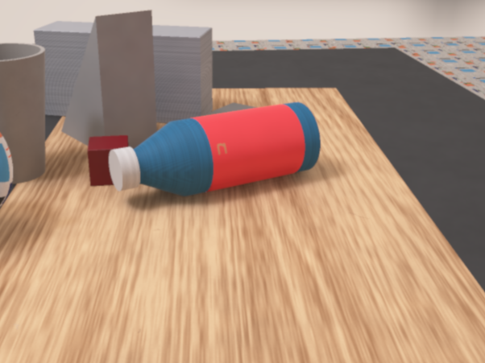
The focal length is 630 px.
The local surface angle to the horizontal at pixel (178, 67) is 90 degrees.
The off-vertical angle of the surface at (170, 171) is 2 degrees.
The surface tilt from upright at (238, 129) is 51 degrees.
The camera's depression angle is 24 degrees.
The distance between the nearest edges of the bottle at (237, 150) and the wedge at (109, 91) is 7.6 cm.
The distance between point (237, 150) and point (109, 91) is 14.1 cm.
